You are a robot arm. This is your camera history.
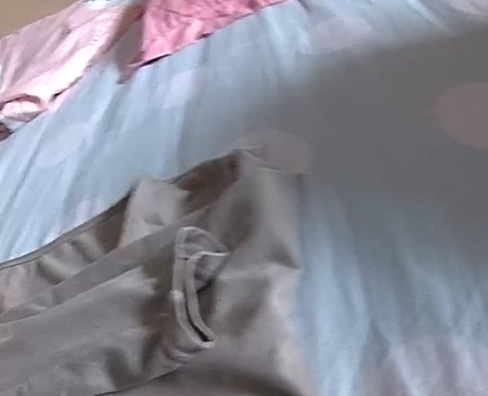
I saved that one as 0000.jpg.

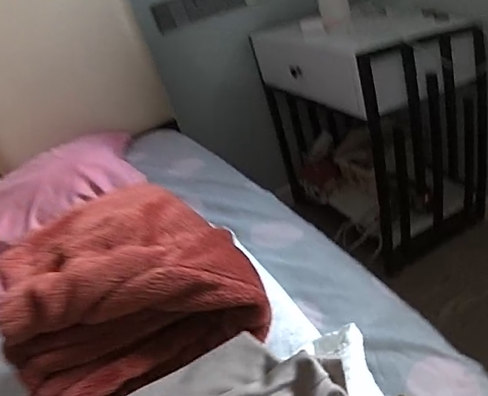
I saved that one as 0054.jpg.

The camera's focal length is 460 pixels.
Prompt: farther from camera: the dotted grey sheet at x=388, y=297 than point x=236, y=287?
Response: Yes

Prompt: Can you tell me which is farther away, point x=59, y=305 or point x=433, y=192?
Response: Point x=433, y=192.

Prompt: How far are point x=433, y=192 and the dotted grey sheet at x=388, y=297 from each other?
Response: Roughly 65.6 cm.

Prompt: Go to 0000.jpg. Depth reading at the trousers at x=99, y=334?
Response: Looks like 21.9 cm.

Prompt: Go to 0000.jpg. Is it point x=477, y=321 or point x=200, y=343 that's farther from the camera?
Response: Point x=200, y=343.

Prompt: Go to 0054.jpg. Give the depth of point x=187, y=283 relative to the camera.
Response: The depth is 32.0 cm.

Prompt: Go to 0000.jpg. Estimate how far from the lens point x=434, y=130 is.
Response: 24.6 cm from the camera.

